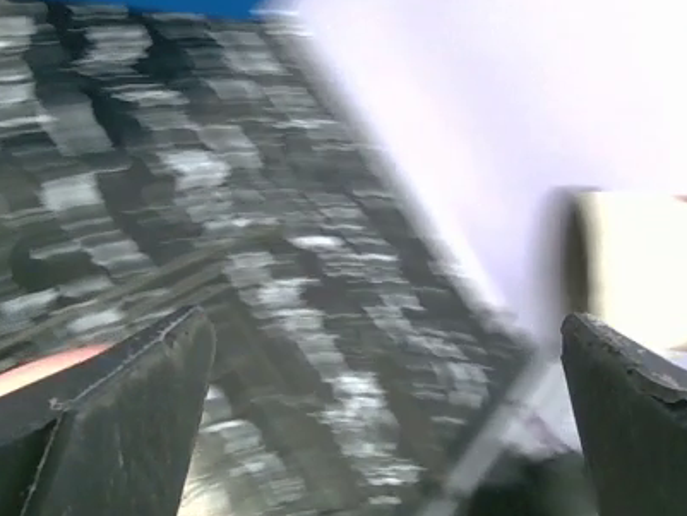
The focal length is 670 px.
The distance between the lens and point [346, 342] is 64.4 centimetres.
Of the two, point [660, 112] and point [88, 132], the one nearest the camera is point [88, 132].
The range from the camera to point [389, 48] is 86.5 centimetres.
